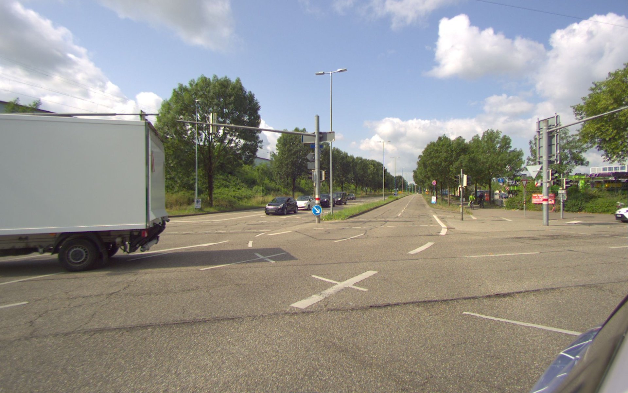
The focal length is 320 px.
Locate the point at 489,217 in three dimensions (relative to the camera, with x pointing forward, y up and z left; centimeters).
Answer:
(2541, -187, -1407)

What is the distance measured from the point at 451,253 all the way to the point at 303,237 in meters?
5.78

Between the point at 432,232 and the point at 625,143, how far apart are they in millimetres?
26877

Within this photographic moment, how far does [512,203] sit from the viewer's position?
35501 mm

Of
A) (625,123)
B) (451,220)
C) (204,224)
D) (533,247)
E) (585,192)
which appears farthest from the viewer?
(585,192)

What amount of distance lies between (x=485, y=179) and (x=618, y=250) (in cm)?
3754

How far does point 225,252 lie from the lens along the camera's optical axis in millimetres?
9851

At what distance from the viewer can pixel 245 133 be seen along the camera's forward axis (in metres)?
31.7

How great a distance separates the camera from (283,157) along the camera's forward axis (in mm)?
52239

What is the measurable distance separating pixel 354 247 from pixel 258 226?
331 inches

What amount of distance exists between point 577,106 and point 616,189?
892 cm

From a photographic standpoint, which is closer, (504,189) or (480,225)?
(480,225)

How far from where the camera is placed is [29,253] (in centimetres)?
674

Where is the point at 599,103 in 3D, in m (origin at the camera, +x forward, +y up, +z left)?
(29.85, 7.90, -26.65)

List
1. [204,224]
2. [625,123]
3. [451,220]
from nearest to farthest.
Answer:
1. [204,224]
2. [451,220]
3. [625,123]

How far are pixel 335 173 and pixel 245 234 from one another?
6062 cm

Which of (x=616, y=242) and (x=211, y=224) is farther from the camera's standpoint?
(x=211, y=224)

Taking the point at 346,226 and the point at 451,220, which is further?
the point at 451,220

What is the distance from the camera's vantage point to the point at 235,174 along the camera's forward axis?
55784 millimetres

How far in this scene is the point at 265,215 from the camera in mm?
25867

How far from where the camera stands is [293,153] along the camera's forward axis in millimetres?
56311

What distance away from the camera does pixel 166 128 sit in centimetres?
2944

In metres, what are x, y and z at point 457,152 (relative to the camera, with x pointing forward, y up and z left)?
(40.65, 4.82, -18.54)
